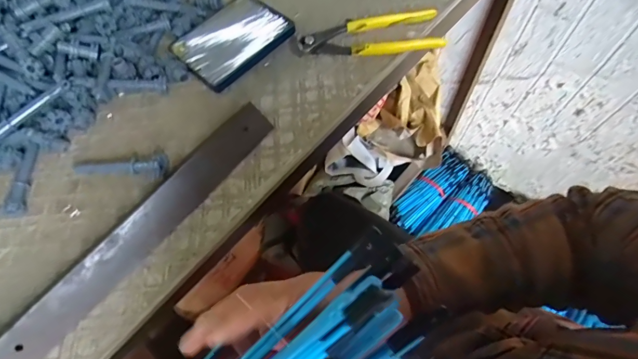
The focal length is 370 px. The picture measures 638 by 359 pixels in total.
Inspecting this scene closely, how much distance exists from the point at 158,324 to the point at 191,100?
88.4 centimetres

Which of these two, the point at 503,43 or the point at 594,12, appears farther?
the point at 503,43

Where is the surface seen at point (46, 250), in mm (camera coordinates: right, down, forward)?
(-251, 65, 340)

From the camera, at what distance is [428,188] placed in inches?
41.70

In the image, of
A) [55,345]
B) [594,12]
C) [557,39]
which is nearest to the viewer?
[55,345]

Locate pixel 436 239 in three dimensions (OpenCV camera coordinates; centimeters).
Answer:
(9.3, 4.7, 29.2)

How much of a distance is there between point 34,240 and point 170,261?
0.14m

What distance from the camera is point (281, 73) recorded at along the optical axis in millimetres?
417

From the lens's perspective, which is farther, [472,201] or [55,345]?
[472,201]

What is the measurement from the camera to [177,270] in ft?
1.07

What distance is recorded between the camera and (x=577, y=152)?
33.80 inches

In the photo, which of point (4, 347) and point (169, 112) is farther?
point (169, 112)

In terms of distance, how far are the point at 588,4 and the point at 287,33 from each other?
1.765 feet

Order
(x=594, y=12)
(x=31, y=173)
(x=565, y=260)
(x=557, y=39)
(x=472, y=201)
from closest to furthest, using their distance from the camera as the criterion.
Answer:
(x=565, y=260), (x=31, y=173), (x=594, y=12), (x=557, y=39), (x=472, y=201)

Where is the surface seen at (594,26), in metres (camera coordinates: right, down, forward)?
(0.478, -0.266, 0.638)

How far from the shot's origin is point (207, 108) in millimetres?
403

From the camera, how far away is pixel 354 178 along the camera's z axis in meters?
0.96

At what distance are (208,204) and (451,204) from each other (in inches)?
33.30

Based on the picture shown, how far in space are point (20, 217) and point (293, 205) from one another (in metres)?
0.69

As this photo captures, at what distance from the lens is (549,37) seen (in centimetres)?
69.6

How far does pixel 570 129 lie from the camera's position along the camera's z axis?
83.5 centimetres

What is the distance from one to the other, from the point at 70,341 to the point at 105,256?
0.07 m

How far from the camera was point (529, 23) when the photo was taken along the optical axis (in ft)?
2.38
